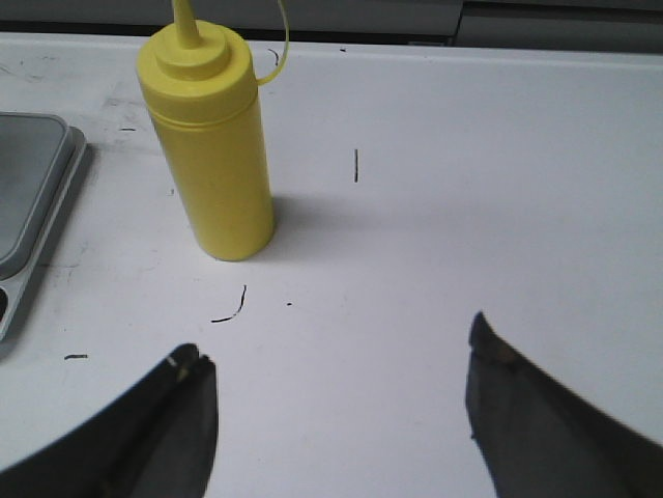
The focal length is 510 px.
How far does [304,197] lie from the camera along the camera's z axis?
1.409ft

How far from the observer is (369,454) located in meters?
0.32

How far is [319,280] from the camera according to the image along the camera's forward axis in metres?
0.39

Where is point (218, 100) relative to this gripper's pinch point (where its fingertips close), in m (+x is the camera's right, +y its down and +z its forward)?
(-0.060, -0.102, 0.146)

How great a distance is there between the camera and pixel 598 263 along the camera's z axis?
0.40 metres

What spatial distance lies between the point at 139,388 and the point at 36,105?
47.9 centimetres

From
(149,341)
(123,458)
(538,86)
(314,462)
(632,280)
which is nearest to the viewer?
(123,458)

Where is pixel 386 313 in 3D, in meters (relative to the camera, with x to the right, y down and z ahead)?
(0.043, 0.056, 0.373)

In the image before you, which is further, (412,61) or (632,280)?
(412,61)

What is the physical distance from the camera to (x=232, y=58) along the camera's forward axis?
0.27 meters

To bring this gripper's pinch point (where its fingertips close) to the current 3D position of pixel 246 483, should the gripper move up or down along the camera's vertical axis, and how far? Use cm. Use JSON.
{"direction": "down", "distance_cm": 11.7}

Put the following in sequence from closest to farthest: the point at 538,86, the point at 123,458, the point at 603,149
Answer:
the point at 123,458 < the point at 603,149 < the point at 538,86

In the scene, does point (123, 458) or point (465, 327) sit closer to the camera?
point (123, 458)

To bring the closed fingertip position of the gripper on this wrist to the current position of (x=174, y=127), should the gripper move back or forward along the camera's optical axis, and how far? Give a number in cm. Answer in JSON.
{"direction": "forward", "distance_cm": 15.7}

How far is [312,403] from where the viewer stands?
33.7 centimetres

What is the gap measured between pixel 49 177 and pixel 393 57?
340 mm

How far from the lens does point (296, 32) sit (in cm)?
54.4

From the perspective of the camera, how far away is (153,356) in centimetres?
35.2

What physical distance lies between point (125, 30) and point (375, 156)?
306 mm

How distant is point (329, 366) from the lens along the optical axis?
13.81 inches

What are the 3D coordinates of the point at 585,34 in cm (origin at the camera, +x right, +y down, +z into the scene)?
(26.5, -20.8, 53.0)

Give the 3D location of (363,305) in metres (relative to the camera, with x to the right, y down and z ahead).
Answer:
(0.026, 0.051, 0.376)

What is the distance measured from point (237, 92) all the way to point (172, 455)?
21.1cm

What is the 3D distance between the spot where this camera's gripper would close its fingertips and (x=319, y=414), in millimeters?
232

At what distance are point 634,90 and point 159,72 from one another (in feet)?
1.52

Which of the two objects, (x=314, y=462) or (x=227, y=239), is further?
(x=227, y=239)

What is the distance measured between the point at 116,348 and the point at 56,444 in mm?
304
